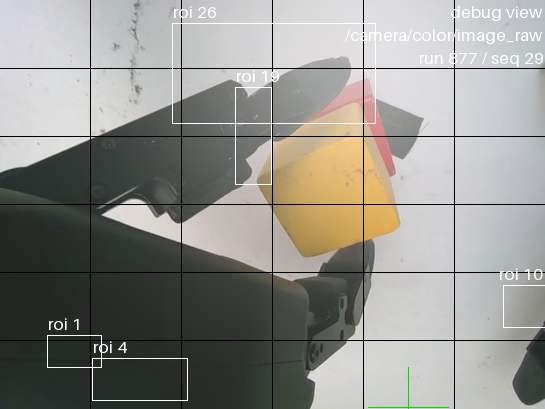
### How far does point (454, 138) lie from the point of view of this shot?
21.1 centimeters.

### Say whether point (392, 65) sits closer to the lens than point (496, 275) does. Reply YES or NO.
YES

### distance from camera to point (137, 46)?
Close to 21.5 centimeters.

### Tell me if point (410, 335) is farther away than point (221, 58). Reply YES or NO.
YES

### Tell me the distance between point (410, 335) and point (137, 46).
I'd say 32.4 centimeters.

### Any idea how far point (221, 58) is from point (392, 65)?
~10.4 centimeters

